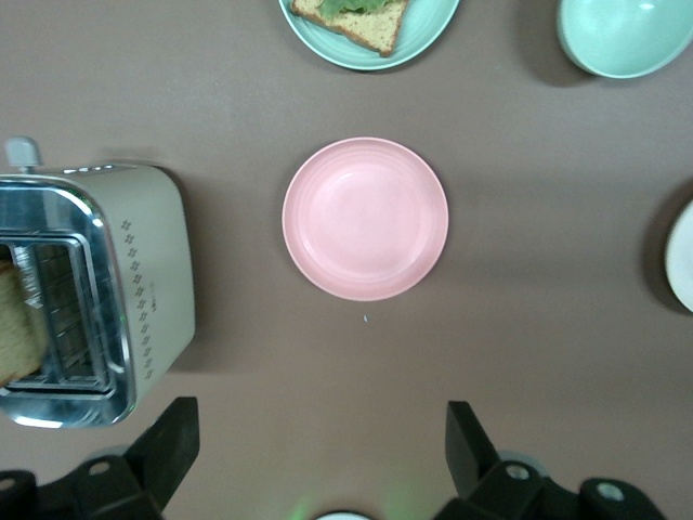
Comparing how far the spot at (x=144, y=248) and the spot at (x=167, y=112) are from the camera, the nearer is the spot at (x=144, y=248).
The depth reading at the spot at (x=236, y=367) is 23.3 inches.
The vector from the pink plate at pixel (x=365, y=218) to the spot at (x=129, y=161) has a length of 11.7 inches.
